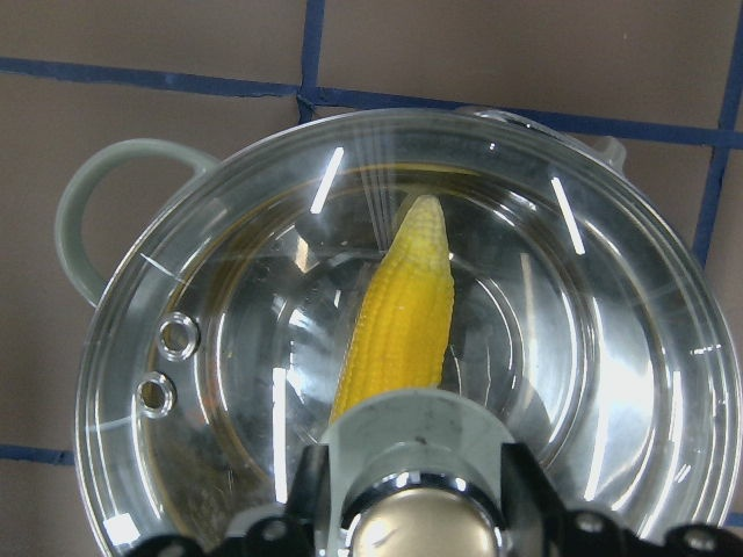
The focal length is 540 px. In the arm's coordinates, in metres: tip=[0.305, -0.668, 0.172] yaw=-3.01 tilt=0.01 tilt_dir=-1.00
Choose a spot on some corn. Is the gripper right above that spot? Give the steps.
Corn: pixel (401, 333)
Spot straight below the gripper: (413, 472)
Offset right in the image: about -0.001 m
Offset up in the image: about 0.026 m
Image right, in the arm's axes = (cos(yaw), sin(yaw)) = (cos(-3.01), sin(-3.01)) = (-0.991, -0.131)
Image up, in the arm's axes = (-sin(yaw), cos(yaw)) = (0.131, -0.991)
Move = offset right * image right + offset up * image up = -0.001 * (-0.991, -0.131) + 0.026 * (0.131, -0.991) = (0.004, -0.026) m
New position = tip + move = (0.305, -0.668) + (0.004, -0.026) = (0.309, -0.694) m
Length of the move = sqrt(0.004^2 + (-0.026)^2) = 0.026 m
Lined up (within 0.02 m)? 0.026 >= 0.02, so no
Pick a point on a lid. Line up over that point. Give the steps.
Lid: pixel (589, 339)
Spot straight below the gripper: (413, 472)
Offset right in the image: about 0.089 m
Offset up in the image: about 0.017 m
Image right, in the arm's axes = (cos(yaw), sin(yaw)) = (cos(-3.01), sin(-3.01)) = (-0.991, -0.131)
Image up, in the arm's axes = (-sin(yaw), cos(yaw)) = (0.131, -0.991)
Move = offset right * image right + offset up * image up = 0.089 * (-0.991, -0.131) + 0.017 * (0.131, -0.991) = (-0.086, -0.029) m
New position = tip + move = (0.305, -0.668) + (-0.086, -0.029) = (0.219, -0.697) m
Length of the move = sqrt((-0.086)^2 + (-0.029)^2) = 0.091 m
Lined up to begin with (within 0.02 m)? 0.091 >= 0.02, so no
